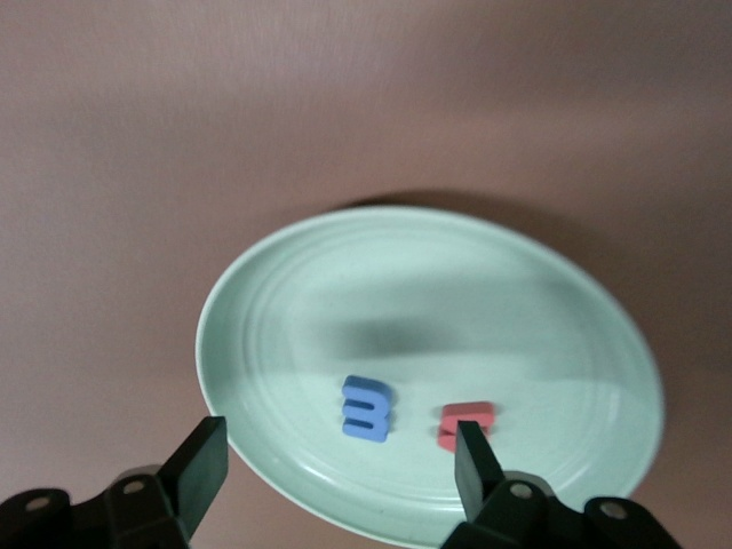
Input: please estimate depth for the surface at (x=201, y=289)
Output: ~0.220 m
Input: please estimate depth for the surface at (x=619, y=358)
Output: ~0.167 m
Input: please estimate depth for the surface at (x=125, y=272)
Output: ~0.226 m
